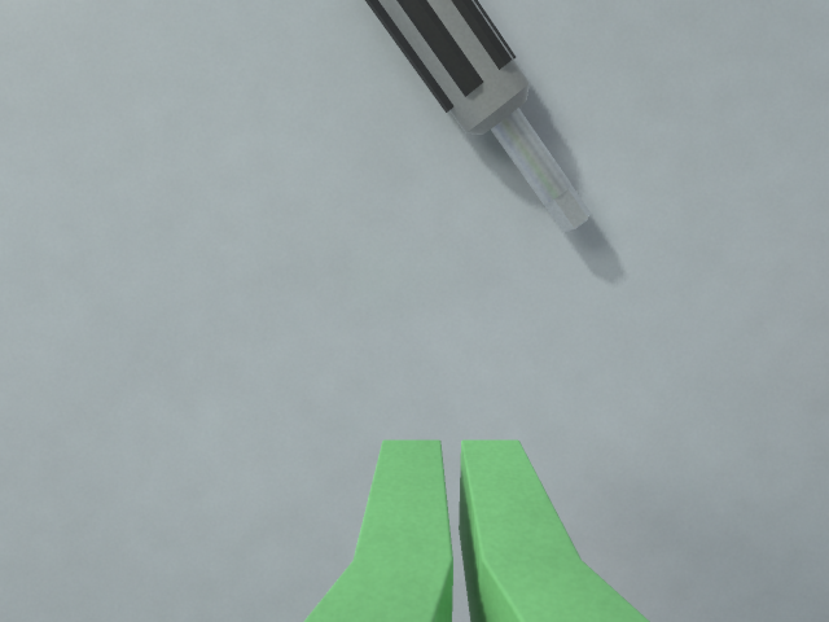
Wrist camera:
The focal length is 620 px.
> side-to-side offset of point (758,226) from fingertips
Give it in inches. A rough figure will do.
For point (758,226): 4 inches to the right.
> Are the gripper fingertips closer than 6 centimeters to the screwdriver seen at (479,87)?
no
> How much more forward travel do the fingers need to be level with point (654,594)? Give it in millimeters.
Point (654,594): 84 millimeters.
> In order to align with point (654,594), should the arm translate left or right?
Going by the photo, right.
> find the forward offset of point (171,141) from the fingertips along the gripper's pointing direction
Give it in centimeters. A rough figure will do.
Roughly 8 centimeters.
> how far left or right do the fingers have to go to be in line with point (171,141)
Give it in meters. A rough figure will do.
My estimate is 0.07 meters to the left.
